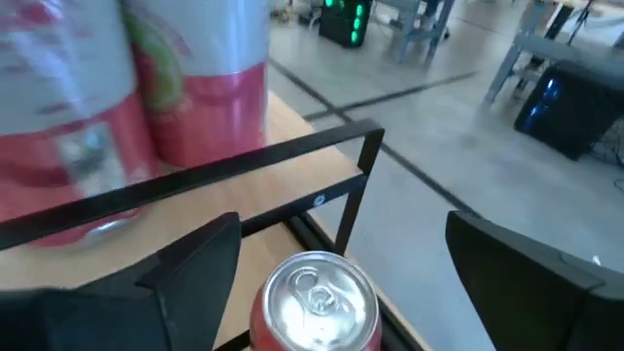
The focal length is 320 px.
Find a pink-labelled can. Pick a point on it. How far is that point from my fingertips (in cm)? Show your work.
Where the fingertips would meet: pixel (342, 229), depth ~ 10.9 cm
Pink-labelled can: pixel (315, 310), depth ~ 13.8 cm
Ahead = object depth - fingertip depth = 13.8 - 10.9 = 2.9 cm
Right of the fingertips ~ -0.9 cm
Down from the fingertips ~ 4.1 cm
Distance = sqrt(ahead**2 + right**2 + down**2) = sqrt(2.9**2 + (-0.9)**2 + 4.1**2) = 5.1 cm
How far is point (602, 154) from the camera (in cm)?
216.1
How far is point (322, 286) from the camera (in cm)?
14.6
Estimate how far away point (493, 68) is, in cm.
331.2
